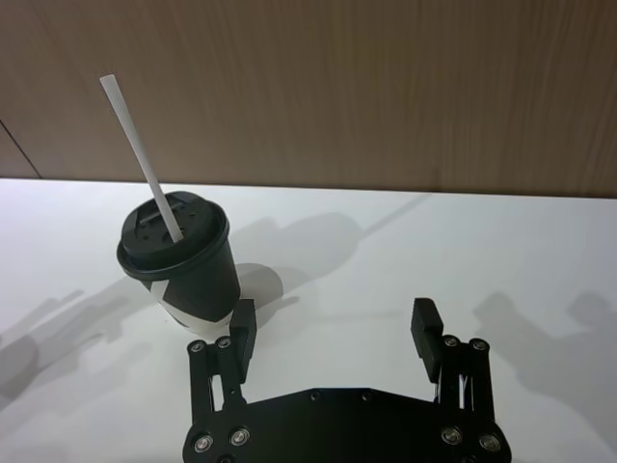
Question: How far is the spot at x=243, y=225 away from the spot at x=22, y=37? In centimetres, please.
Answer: The estimated distance from the spot at x=22, y=37 to the spot at x=243, y=225 is 36.1 cm.

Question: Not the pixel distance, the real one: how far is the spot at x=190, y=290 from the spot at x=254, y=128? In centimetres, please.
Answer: The distance from the spot at x=190, y=290 to the spot at x=254, y=128 is 24.3 cm.

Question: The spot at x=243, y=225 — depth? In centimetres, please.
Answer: The spot at x=243, y=225 is at a depth of 45.6 cm.

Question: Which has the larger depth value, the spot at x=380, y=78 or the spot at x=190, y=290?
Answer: When the spot at x=380, y=78 and the spot at x=190, y=290 are compared by camera distance, the farther is the spot at x=380, y=78.

